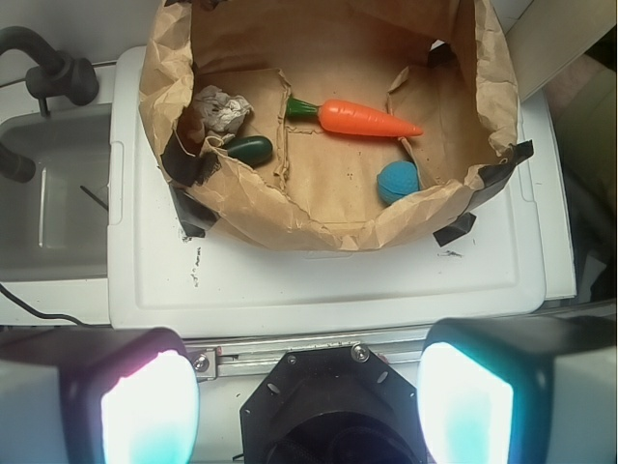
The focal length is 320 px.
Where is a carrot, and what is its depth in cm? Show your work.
Pixel: (340, 116)
Endpoints: (286, 107), (421, 130)
Size in the image = sqrt((421 - 286)**2 + (130 - 107)**2) = 137 px
Physical size ~ 12.5 cm
Depth = focal length * physical size / size in the image = 320 * 12.5 / 137 = 29.2 cm
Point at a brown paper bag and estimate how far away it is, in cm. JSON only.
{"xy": [365, 52], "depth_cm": 29.8}
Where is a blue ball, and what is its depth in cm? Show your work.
Pixel: (398, 179)
Endpoints: (377, 190), (416, 171)
Size in the image = sqrt((416 - 377)**2 + (190 - 171)**2) = 43 px
Physical size ~ 3.6 cm
Depth = focal length * physical size / size in the image = 320 * 3.6 / 43 = 26.8 cm
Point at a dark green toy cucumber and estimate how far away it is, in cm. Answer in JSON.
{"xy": [252, 150], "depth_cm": 28.7}
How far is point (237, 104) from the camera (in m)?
0.282
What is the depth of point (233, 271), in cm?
30.1
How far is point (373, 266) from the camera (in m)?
0.295
